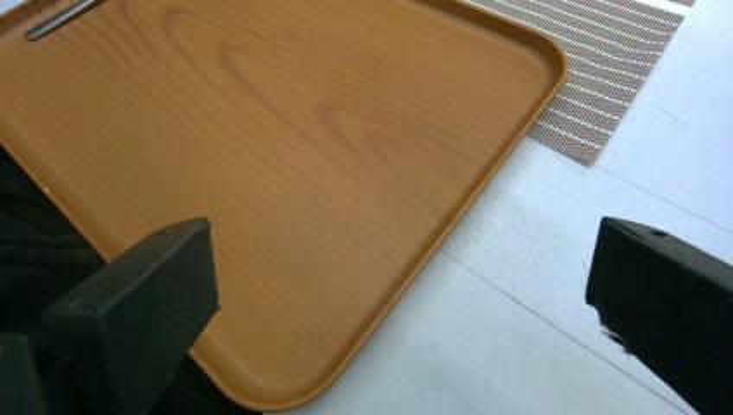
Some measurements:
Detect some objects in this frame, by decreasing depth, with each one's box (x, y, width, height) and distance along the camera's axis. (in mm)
1. striped woven placemat: [468, 0, 227, 164], 244 mm
2. brown wooden tray: [0, 0, 567, 412], 219 mm

